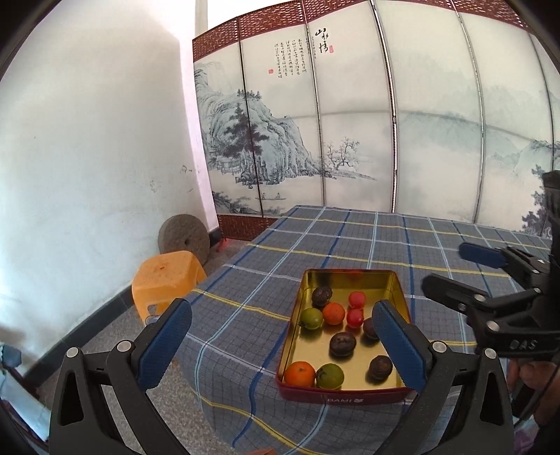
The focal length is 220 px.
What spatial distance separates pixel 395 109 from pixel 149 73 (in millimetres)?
1690

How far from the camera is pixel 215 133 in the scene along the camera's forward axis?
1.504m

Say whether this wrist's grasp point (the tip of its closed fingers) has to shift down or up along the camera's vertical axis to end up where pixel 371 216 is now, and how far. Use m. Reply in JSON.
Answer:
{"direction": "up", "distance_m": 0.107}

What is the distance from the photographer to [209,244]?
70.75 inches

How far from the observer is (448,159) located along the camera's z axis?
0.760 metres

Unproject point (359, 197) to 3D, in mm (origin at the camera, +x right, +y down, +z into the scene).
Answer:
(452, -226, 1167)

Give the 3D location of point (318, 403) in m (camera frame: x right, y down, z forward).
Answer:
(0.048, 0.208, 0.207)

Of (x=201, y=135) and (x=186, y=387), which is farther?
(x=201, y=135)

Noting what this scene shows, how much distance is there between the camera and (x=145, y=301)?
29.46 inches

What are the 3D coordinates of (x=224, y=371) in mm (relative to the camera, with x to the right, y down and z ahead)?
(-84, 201, 268)

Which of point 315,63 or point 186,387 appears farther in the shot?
point 315,63

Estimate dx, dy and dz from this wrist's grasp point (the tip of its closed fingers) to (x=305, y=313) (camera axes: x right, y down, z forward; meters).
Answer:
(0.039, 0.086, 0.193)

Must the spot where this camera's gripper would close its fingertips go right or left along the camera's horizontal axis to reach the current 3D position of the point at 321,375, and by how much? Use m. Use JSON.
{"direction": "right", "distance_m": 0.051}

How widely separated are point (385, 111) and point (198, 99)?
1415 millimetres

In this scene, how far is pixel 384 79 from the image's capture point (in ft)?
2.462

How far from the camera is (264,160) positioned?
1.449m

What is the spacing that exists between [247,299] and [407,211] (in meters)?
0.961

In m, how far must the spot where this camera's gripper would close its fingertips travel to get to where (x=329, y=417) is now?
0.217

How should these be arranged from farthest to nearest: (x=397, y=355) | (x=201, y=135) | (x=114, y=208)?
(x=201, y=135), (x=114, y=208), (x=397, y=355)

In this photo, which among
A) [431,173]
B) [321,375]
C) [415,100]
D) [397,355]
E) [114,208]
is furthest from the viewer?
[114,208]

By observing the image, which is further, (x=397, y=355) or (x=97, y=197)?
(x=97, y=197)

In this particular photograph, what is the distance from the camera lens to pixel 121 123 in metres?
1.013

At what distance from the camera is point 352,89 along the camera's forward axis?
0.904m

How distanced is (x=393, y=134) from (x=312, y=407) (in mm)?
1091

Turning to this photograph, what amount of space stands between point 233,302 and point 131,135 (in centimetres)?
144.5

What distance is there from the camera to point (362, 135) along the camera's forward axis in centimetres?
99.8

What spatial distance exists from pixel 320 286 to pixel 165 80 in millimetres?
1845
